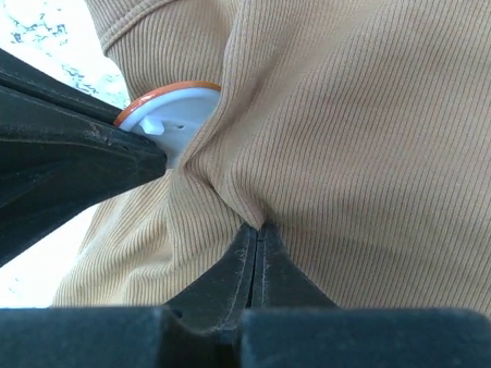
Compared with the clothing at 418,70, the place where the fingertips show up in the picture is lower.
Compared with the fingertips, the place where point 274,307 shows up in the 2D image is lower.
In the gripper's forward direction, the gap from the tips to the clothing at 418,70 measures 23mm.
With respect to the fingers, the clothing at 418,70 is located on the right.
